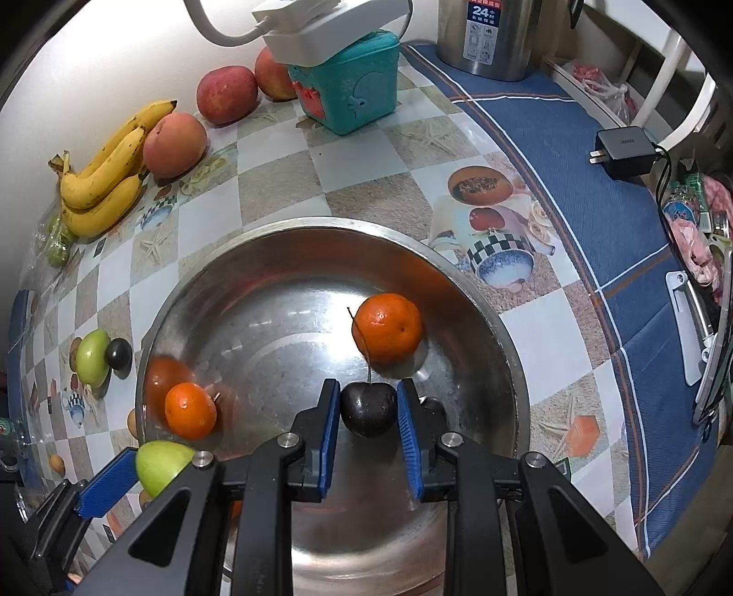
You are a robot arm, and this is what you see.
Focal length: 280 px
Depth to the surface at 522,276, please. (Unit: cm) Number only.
16.5

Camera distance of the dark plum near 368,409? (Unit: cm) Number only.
11.7

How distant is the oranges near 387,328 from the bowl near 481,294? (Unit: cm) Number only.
5.1

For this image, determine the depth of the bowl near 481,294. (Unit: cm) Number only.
13.2

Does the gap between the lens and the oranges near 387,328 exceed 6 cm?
Yes.

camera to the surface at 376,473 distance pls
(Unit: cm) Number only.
14.6

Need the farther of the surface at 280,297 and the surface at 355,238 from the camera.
surface at 280,297

